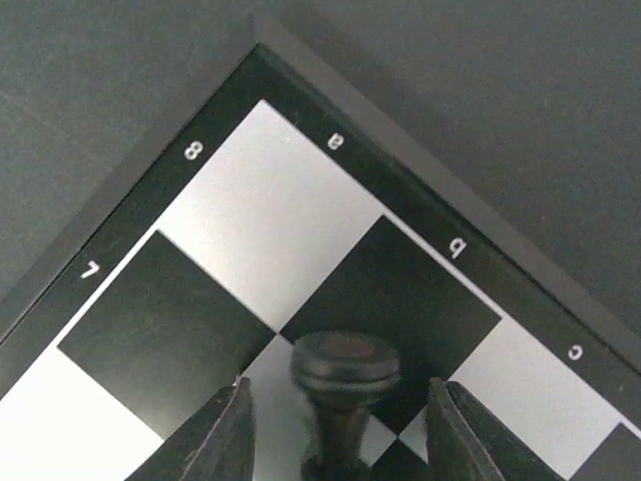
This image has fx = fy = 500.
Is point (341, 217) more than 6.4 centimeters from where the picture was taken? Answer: Yep
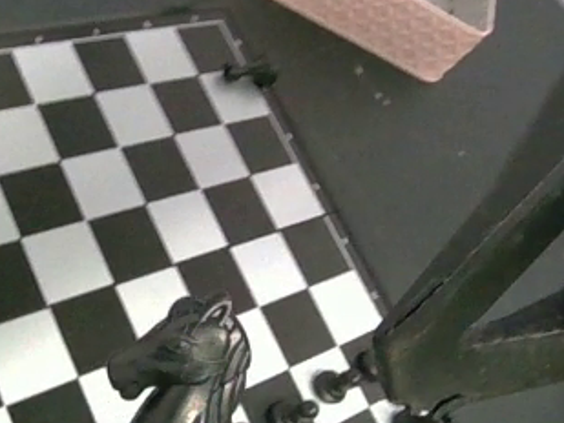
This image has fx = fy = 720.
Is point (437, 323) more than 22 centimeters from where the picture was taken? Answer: Nope
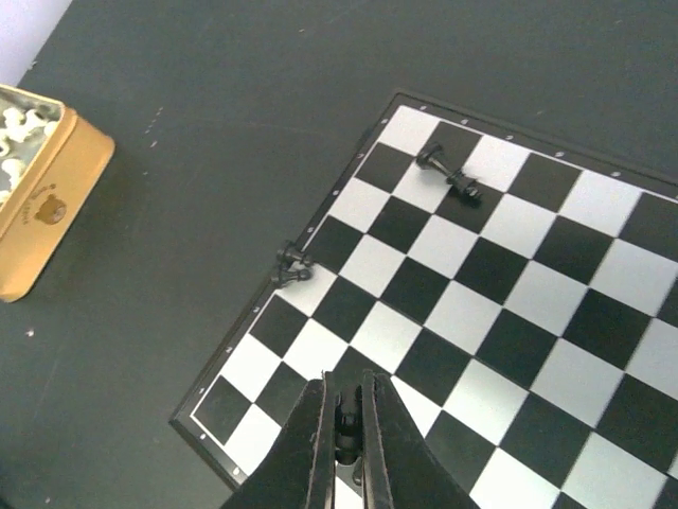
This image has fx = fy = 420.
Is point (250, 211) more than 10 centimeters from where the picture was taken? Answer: Yep
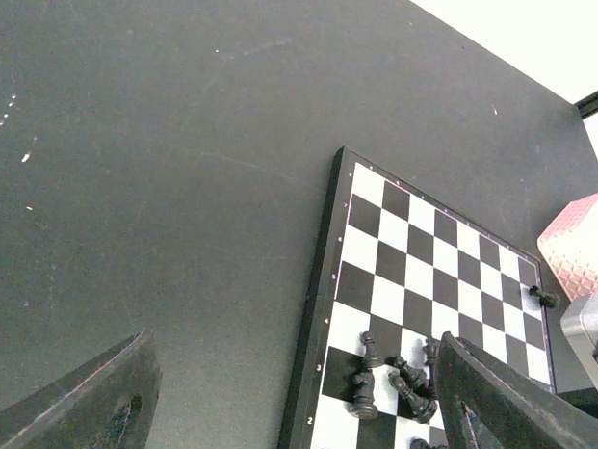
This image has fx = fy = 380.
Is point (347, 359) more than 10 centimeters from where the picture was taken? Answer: Yep
